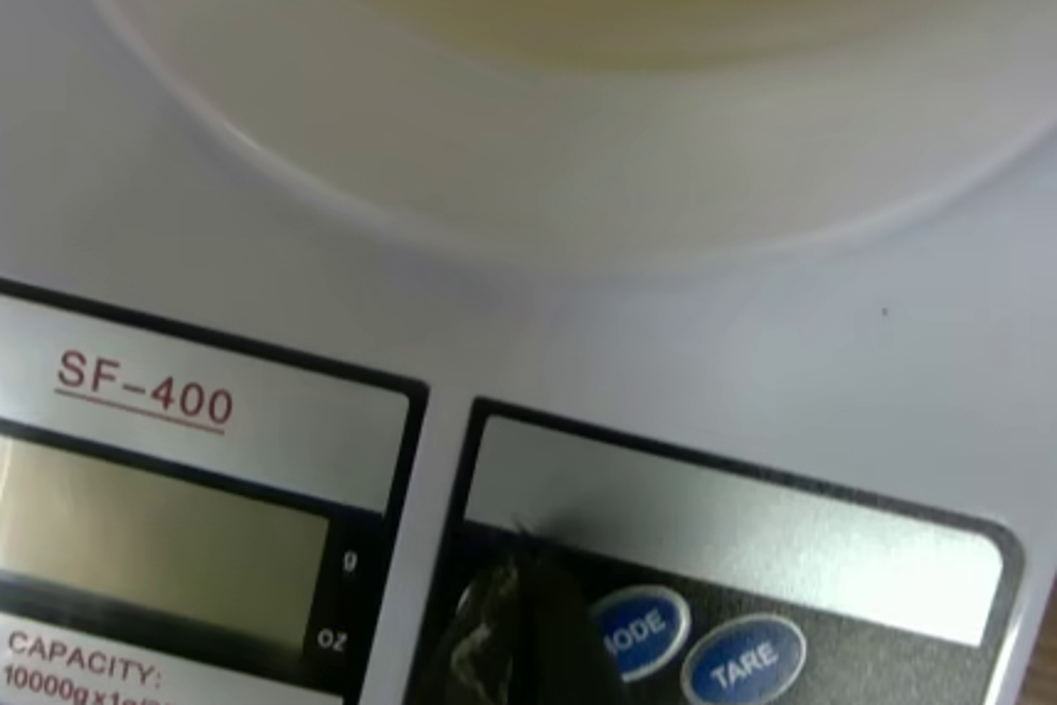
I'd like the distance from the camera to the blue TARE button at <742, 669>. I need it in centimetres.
9.8 cm
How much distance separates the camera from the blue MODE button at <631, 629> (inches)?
3.9 in
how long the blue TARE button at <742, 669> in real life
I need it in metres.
0.016 m
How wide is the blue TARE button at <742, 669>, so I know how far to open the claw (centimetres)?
1.1 cm
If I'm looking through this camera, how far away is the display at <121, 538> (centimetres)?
10.0 cm
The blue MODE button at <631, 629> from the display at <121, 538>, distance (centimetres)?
6.5 cm
